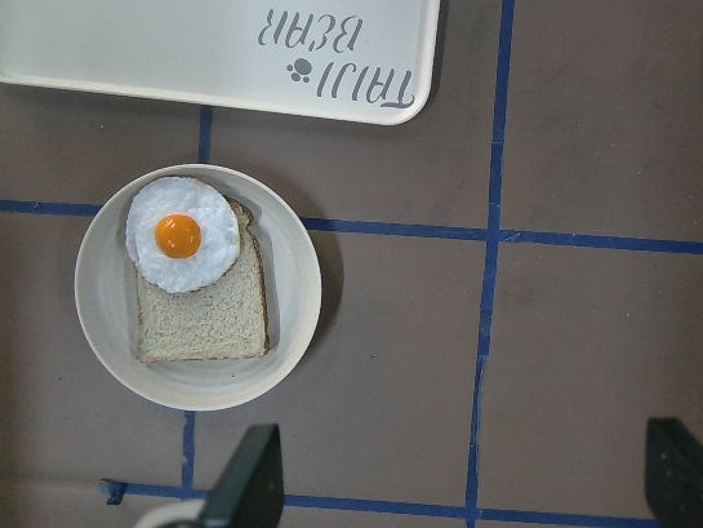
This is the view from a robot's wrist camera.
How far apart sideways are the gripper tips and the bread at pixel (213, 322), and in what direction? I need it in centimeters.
left by 17.7
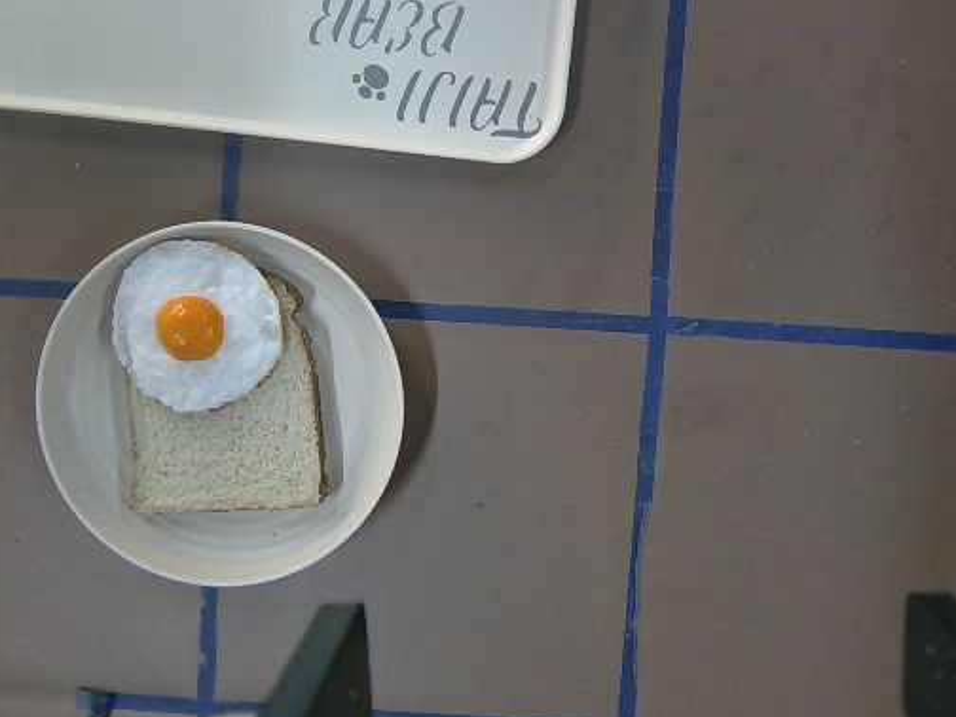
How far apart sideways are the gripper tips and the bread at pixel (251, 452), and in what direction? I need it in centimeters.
left by 18.5
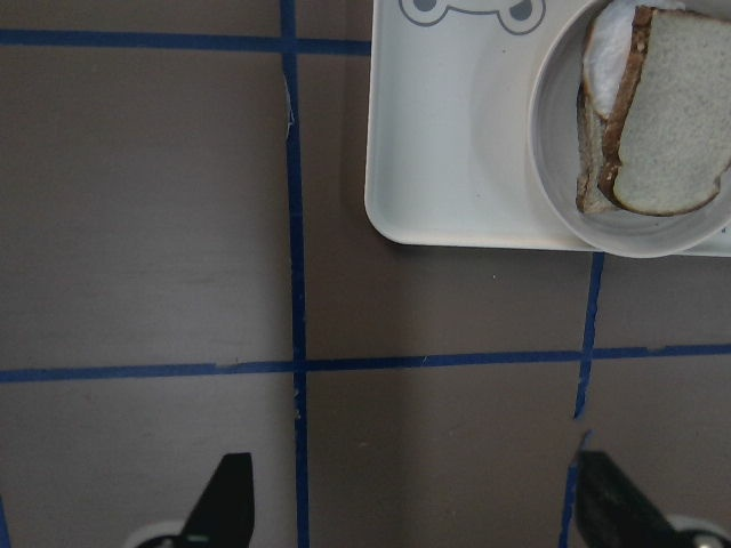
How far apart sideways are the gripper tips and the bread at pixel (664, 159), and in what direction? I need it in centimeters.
right by 19.1
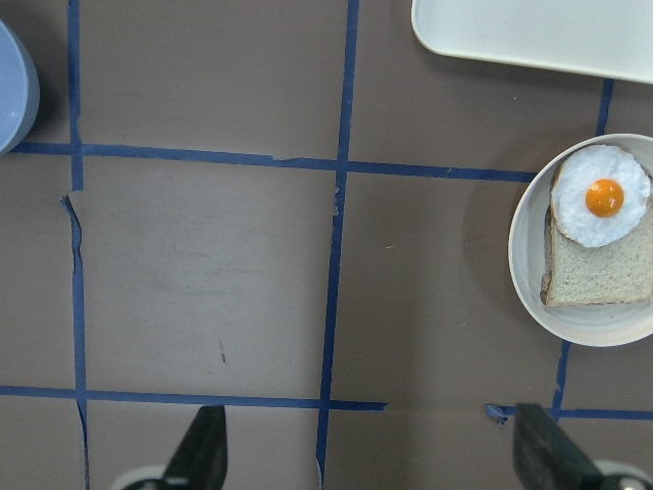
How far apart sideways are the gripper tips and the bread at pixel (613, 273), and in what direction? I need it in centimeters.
right by 25.5
